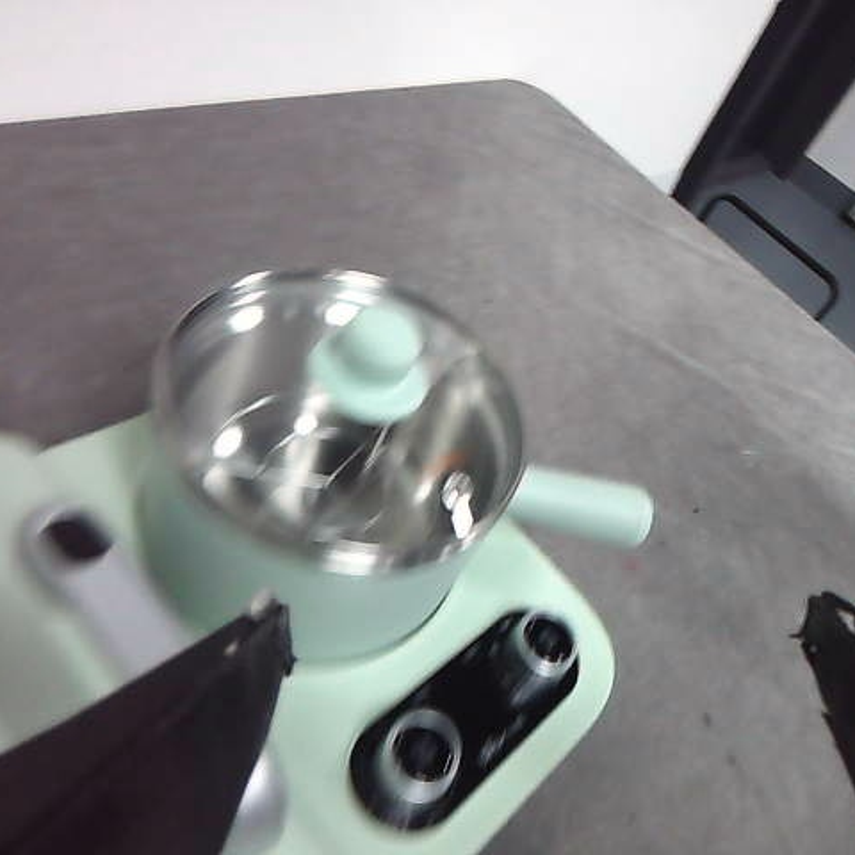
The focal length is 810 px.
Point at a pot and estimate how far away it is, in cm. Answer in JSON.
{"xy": [335, 464], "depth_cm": 33.3}
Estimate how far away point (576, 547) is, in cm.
54.5
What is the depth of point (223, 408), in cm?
33.3
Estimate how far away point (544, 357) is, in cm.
66.4
